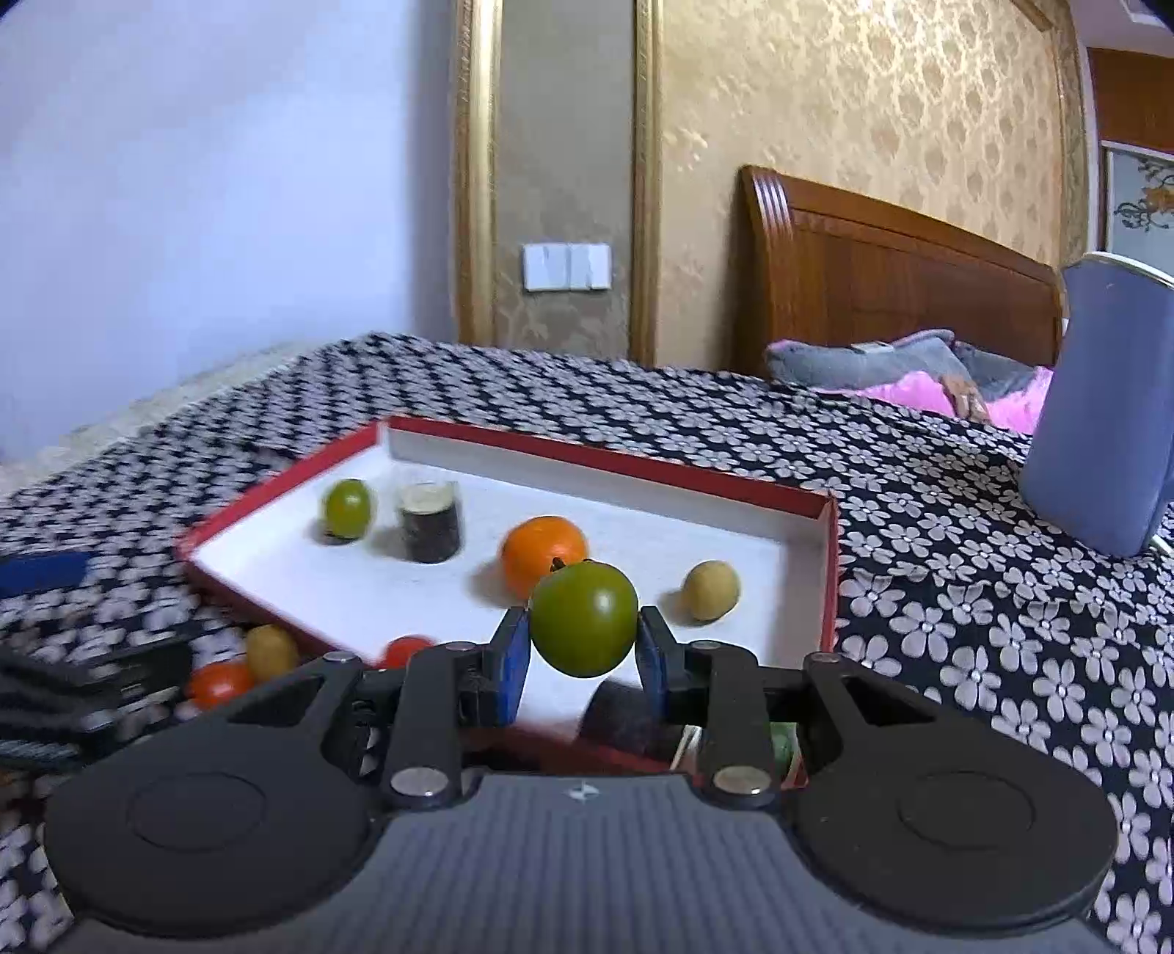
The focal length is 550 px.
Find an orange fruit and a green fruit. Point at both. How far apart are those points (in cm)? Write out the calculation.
Orange fruit: pixel (536, 541), depth ~ 25.5 cm
Green fruit: pixel (585, 607), depth ~ 13.3 cm
Offset in the image plane ~ 2.3 cm
Depth offset = 25.5 - 13.3 = 12.2 cm
Straight-line distance = sqrt(offset in the image plane**2 + depth offset**2) = sqrt(2.3**2 + 12.2**2) = 12.4 cm
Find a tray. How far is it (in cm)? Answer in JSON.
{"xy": [654, 518], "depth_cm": 32.5}
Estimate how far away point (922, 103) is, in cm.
112.6
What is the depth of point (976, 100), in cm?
116.6
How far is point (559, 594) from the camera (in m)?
0.136
